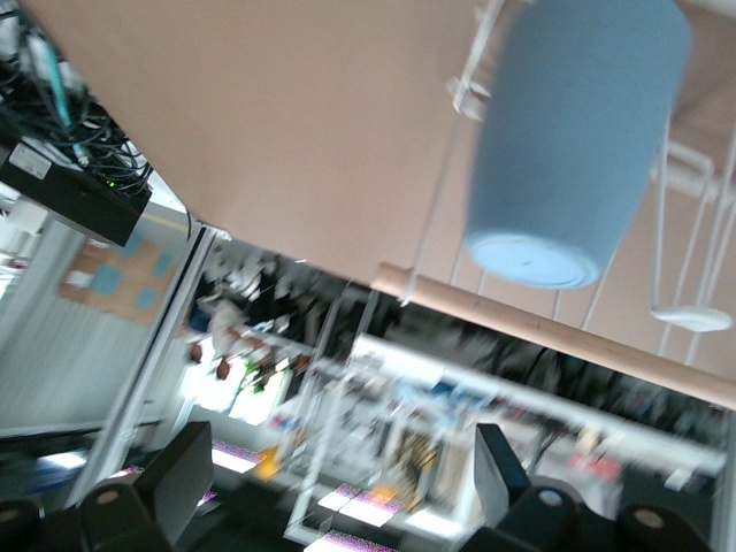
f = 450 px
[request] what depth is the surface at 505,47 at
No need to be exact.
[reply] Approx. 197 mm.
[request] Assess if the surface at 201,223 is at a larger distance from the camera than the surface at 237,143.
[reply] Yes.
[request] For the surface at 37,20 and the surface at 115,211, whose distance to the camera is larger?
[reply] The surface at 115,211.
